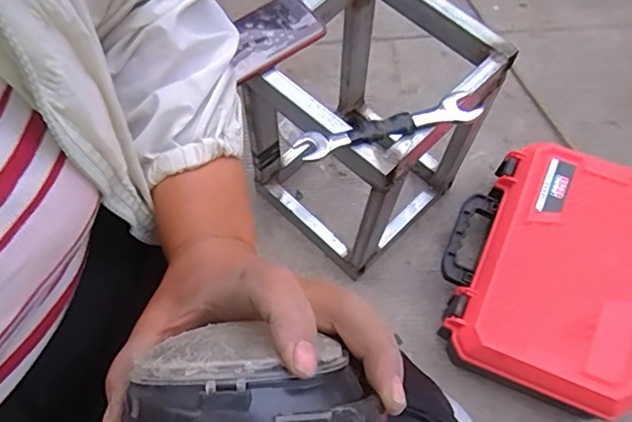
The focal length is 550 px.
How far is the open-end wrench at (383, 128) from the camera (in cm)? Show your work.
Opposite edges: (283, 157), (484, 106)
True size parallel to the image plane ≈ 22.4 cm
Size in pixels = √((484 - 283)² + (157 - 106)²) = 207 px
Depth = focal length × true size / size in pixels = 550 × 22.4 / 207 = 59.5 cm
